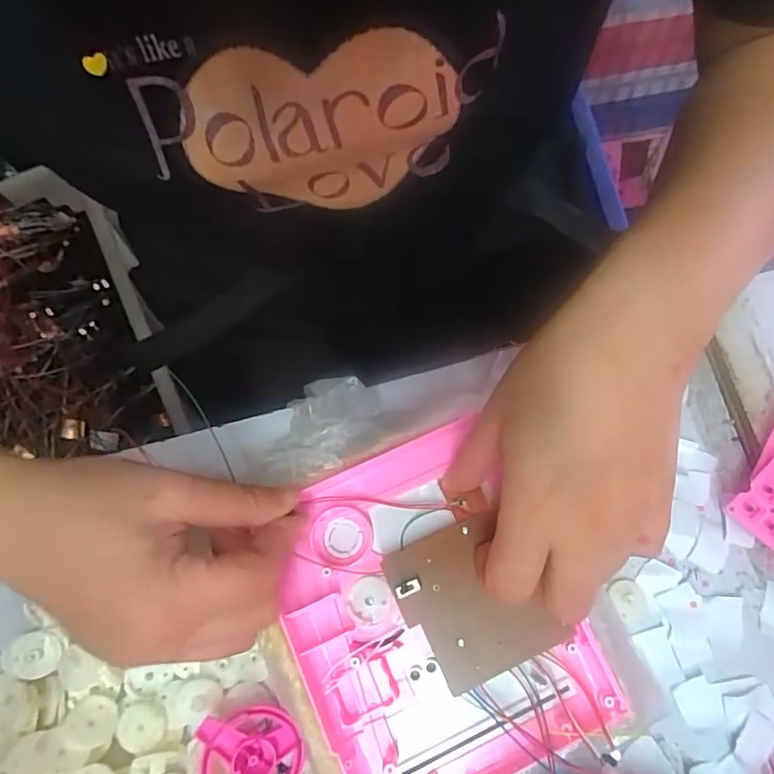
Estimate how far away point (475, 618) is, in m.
0.26
